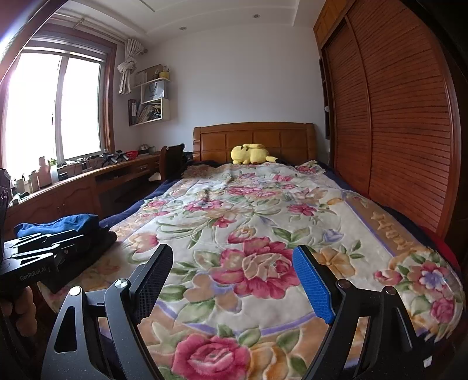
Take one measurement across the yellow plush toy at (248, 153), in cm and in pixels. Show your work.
Physical size: about 36.8 cm
Edge pixels: (230, 154), (268, 153)
Size in the image = sqrt((268 - 230)^2 + (154 - 153)^2) = 38 px
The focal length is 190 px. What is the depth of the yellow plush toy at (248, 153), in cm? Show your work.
Distance from the camera = focal length * physical size / size in the image = 190 * 36.8 / 38 = 184.0 cm
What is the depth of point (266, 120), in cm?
186.2
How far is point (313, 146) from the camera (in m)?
1.818
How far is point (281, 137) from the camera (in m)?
1.850
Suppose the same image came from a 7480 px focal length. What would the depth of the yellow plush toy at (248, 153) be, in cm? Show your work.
Distance from the camera = focal length * physical size / size in the image = 7480 * 36.8 / 38 = 7243.8 cm
